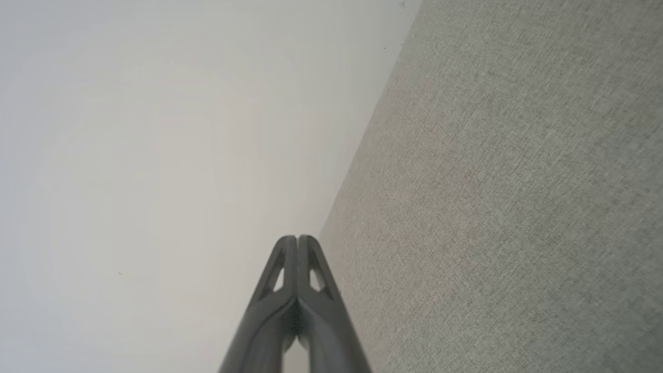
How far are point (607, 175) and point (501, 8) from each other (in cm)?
13.2

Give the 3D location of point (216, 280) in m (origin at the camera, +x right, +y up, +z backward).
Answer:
(-0.259, -0.215, -0.776)

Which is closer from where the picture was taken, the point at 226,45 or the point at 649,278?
the point at 649,278

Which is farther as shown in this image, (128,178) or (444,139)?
(128,178)

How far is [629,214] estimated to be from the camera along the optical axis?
134 millimetres

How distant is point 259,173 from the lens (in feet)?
2.143

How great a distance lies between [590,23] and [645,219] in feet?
0.297

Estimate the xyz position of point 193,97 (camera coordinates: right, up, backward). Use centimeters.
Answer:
(-22.6, 14.6, -55.9)

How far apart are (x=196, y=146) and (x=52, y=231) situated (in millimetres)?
353

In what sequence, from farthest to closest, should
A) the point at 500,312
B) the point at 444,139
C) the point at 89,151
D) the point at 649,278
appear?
1. the point at 89,151
2. the point at 444,139
3. the point at 500,312
4. the point at 649,278

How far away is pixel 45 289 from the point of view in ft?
2.192

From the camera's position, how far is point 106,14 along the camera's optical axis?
0.475 m

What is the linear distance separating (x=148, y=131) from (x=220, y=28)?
8.37 inches

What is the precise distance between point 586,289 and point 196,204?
2.076 feet

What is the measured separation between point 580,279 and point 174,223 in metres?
0.673

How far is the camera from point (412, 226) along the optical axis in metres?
0.255

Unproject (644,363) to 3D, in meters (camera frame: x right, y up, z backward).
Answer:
(0.102, -0.057, -0.121)

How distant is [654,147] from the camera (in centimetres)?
13.1

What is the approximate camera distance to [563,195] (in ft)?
0.520

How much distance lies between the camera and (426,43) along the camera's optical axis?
31.2 cm

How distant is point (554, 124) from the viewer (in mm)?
170

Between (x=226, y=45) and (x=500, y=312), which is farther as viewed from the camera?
(x=226, y=45)

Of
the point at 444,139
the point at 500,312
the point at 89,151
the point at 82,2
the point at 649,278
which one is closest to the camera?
the point at 649,278
